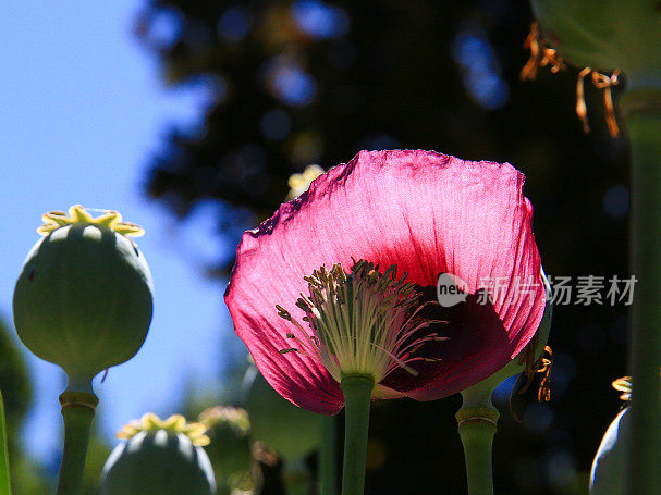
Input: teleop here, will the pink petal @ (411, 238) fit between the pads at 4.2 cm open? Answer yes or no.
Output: No.
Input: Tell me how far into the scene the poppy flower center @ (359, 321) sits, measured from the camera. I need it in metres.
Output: Its depth is about 0.499 m.
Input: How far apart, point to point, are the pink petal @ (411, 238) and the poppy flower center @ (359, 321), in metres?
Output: ~0.033 m
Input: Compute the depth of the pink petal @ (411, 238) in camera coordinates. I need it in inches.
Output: 20.1 in from the camera.
